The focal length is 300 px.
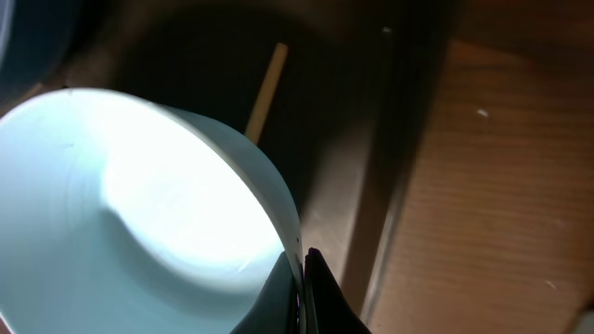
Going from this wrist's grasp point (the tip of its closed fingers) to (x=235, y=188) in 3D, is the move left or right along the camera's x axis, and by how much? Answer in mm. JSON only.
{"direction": "left", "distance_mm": 24}

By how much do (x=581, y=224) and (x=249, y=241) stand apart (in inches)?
5.34

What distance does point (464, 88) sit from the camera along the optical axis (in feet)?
0.363

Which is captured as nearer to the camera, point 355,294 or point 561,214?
point 561,214

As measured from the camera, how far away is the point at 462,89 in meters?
0.111

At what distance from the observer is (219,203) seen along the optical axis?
4.95 inches

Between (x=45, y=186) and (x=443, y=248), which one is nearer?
(x=45, y=186)

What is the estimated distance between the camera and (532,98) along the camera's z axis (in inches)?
4.26

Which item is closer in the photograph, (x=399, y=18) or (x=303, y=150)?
(x=399, y=18)

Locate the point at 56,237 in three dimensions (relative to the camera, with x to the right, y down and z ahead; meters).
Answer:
(-0.094, 0.029, 0.118)

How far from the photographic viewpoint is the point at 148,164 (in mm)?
123

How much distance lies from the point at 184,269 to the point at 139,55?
96 millimetres

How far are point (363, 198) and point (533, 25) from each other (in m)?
0.085

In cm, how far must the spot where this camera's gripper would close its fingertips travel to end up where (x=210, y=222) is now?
5.1

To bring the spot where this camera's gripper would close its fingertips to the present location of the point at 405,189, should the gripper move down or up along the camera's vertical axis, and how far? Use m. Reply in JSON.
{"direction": "up", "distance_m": 0.025}

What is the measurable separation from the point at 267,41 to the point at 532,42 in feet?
0.304

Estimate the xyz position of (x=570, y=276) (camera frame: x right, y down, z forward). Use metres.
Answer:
(0.119, 0.048, 0.129)

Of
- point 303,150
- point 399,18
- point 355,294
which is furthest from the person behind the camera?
point 355,294

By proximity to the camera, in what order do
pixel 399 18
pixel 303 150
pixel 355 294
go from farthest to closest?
pixel 355 294 → pixel 303 150 → pixel 399 18

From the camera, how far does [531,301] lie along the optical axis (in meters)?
0.136

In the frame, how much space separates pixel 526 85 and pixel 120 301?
7.21 inches

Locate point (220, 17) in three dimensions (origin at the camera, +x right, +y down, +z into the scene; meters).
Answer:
(-0.028, -0.057, 0.114)

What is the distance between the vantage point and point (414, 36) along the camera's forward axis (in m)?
0.107

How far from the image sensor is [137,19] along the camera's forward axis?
0.395 ft

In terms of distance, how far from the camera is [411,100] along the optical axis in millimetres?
115

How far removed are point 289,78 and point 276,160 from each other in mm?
35

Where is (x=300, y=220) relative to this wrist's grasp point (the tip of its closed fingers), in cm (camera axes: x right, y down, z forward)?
(0.3, -0.9, 4.5)
